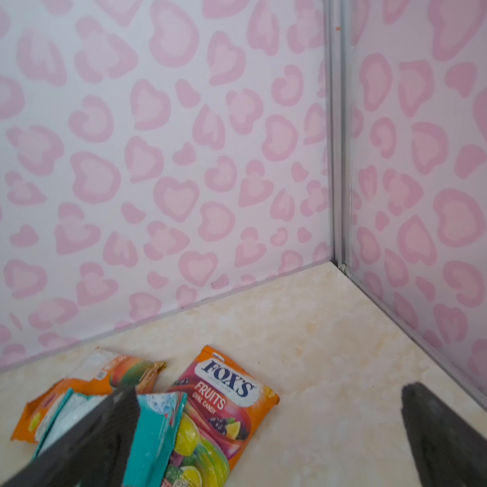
Is the green packet @ (155, 428) closer to the left or right edge of the photo?
Answer:
left
With the least rotation, the arm should get the orange packet @ (106, 371) off the edge of the image. Should the camera yaw right or left?
Answer:
right
